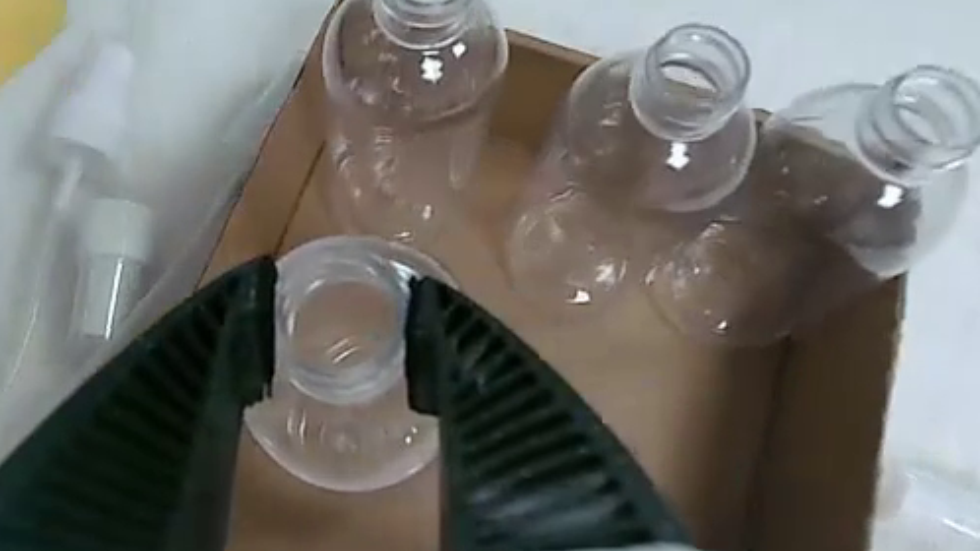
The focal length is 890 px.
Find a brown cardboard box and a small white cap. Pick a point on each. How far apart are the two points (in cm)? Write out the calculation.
Brown cardboard box: pixel (758, 439), depth ≈ 25.4 cm
Small white cap: pixel (117, 223), depth ≈ 27.7 cm
Offset across the image ≈ 19.9 cm
Depth offset = 27.7 - 25.4 = 2.3 cm
Distance = √(offset across the image² + depth offset²) = √(19.9² + 2.3²) = 20.0 cm
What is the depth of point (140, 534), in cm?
8.6
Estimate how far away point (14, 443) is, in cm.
25.0
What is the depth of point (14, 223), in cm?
27.7
